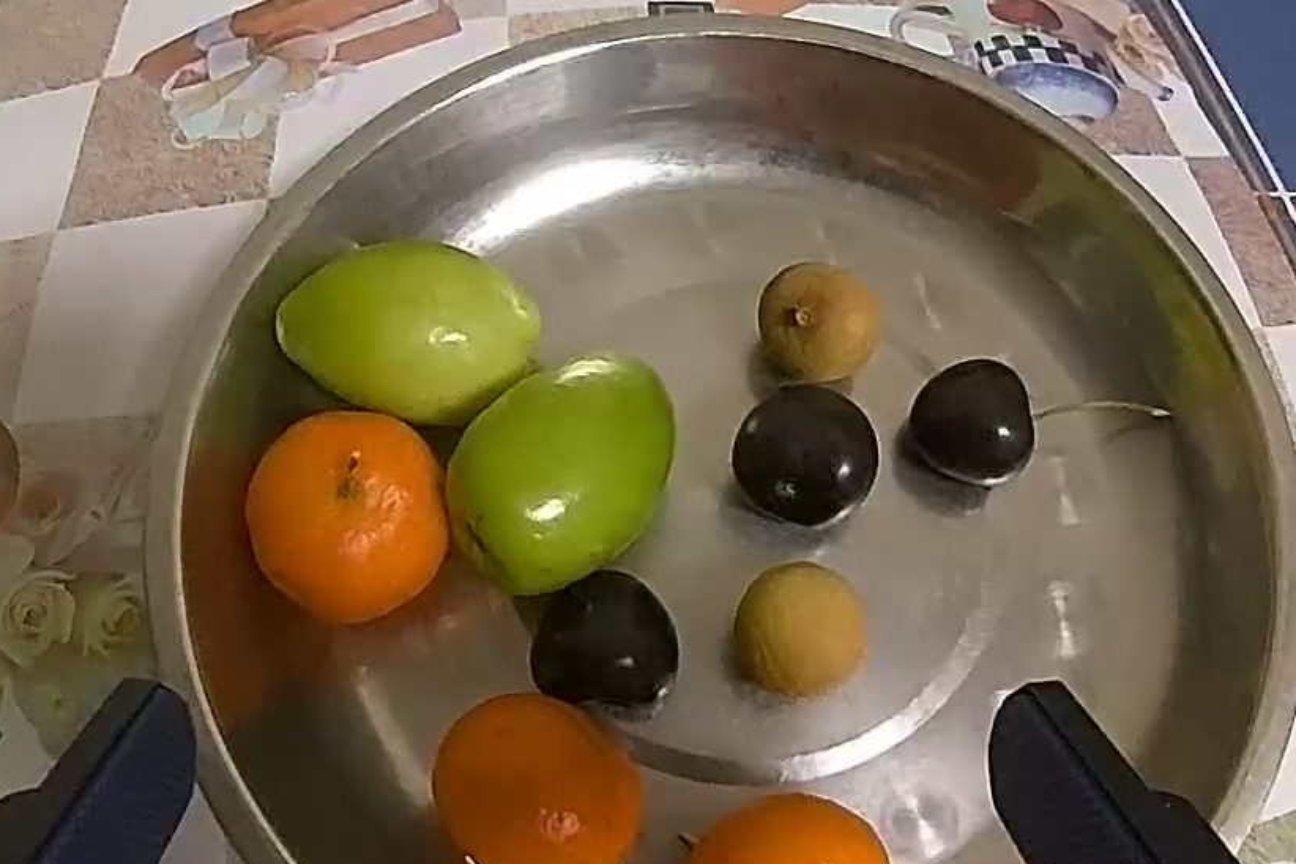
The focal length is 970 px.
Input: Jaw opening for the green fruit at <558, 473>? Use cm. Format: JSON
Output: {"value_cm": 5.0}
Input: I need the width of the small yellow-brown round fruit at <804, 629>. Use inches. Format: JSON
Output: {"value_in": 1.0}
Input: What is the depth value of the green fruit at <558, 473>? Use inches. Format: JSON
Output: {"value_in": 6.7}
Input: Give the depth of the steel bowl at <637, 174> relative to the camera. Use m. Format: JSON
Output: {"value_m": 0.238}
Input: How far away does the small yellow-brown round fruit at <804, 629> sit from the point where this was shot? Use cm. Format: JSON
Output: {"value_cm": 17.0}
